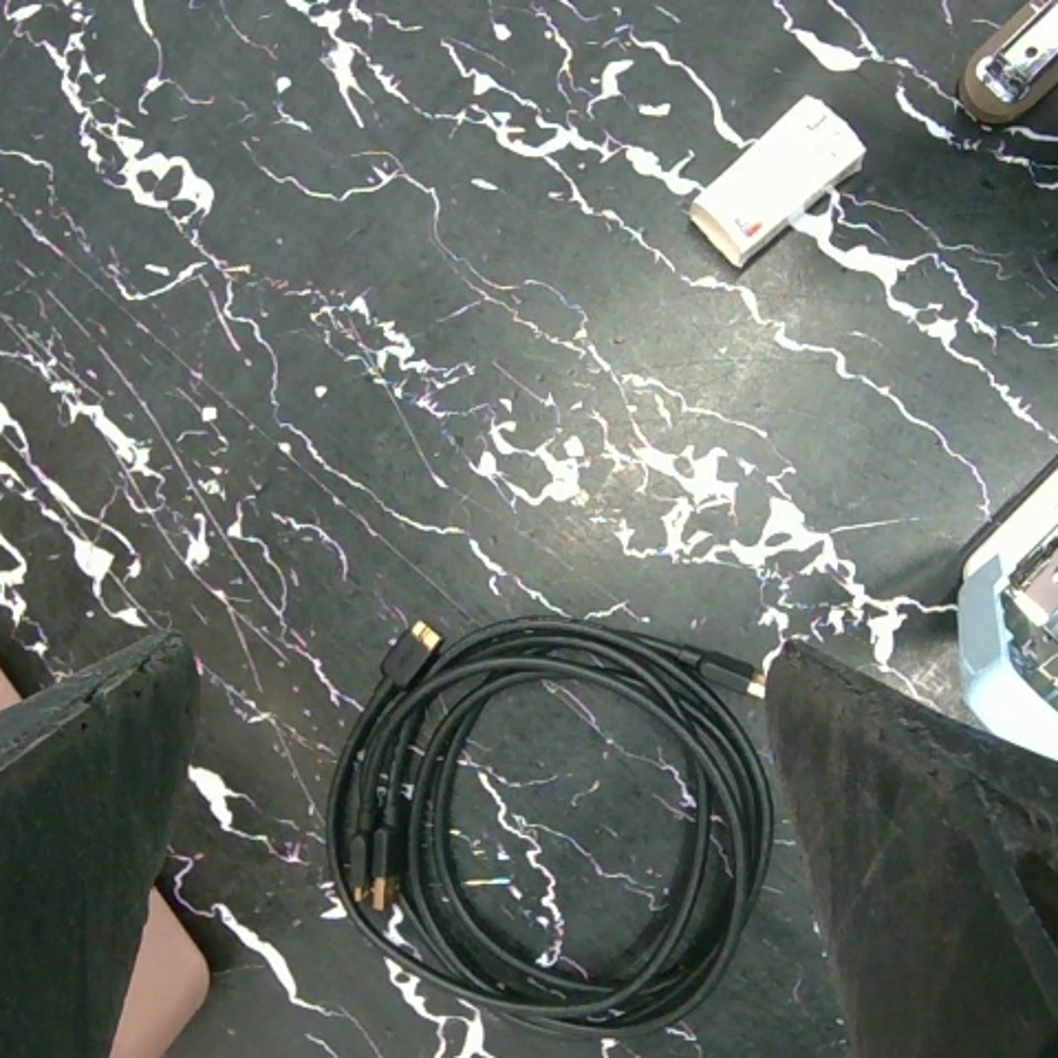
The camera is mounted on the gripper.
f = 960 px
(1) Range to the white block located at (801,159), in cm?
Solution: The camera is 32.7 centimeters from the white block located at (801,159).
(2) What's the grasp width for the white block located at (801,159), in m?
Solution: About 0.029 meters.
